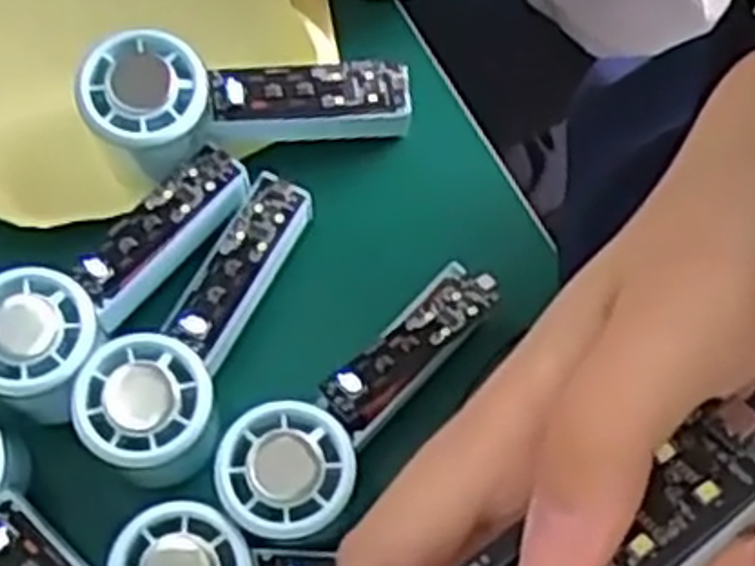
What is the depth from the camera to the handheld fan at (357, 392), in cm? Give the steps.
Edge pixels: (455, 262), (252, 535)
Physical size across the line of sight ≈ 14.9 cm
Apparent size = √((455 - 252)² + (535 - 262)²) = 340 px
Focal length ≈ 1170 px
Depth = focal length · physical size / apparent size = 1170 · 14.9 / 340 = 51.3 cm
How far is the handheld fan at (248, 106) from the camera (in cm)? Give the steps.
Edge pixels: (74, 85), (407, 132)
Physical size across the line of sight ≈ 15.9 cm
Apparent size = √((407 - 74)² + (132 - 85)²) = 336 px
Depth = focal length · physical size / apparent size = 1170 · 15.9 / 336 = 55.4 cm
